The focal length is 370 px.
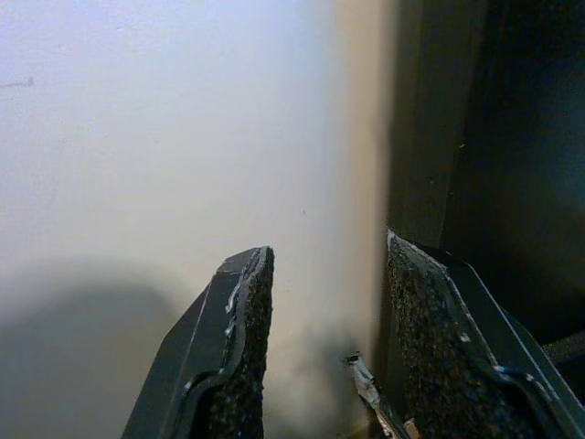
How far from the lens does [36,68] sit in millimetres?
208

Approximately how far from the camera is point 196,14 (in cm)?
22.2

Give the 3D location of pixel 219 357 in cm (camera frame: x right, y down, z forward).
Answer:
(-1.3, 2.4, 6.4)

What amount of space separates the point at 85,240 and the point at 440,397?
0.885 feet

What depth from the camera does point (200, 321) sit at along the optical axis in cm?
7.2

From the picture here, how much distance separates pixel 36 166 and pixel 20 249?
0.06m

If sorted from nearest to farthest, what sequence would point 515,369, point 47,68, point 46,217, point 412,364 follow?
point 515,369 → point 412,364 → point 47,68 → point 46,217

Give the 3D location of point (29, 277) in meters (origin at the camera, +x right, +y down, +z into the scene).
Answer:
(-0.194, 0.043, 0.269)

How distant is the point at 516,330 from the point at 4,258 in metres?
0.31

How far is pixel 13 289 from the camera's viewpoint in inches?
10.60

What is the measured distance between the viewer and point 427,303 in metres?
0.08

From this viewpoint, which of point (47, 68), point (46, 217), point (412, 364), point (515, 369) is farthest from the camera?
point (46, 217)

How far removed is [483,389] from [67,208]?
27.2 cm

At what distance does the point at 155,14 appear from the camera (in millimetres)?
215

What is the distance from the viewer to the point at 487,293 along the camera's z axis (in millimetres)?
71

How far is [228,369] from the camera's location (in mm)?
63

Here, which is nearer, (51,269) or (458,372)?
(458,372)

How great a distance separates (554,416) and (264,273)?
62mm

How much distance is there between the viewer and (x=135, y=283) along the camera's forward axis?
12.05 inches

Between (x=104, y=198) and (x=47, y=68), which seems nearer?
(x=47, y=68)

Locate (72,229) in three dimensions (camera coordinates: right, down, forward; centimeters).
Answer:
(-15.8, 0.7, 26.3)

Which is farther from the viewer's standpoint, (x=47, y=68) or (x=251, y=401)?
(x=47, y=68)

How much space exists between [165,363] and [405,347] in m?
0.06
